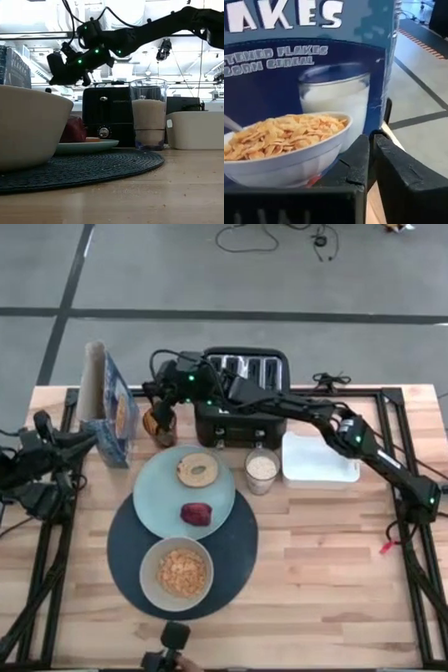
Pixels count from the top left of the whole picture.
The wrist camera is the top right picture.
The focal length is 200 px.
- lateral and vertical fingertip move to the blue cereal box near <275, 87>: Left 7.2 centimetres, up 1.8 centimetres.
- axial distance tip to the blue cereal box near <275, 87>: 5.6 centimetres.
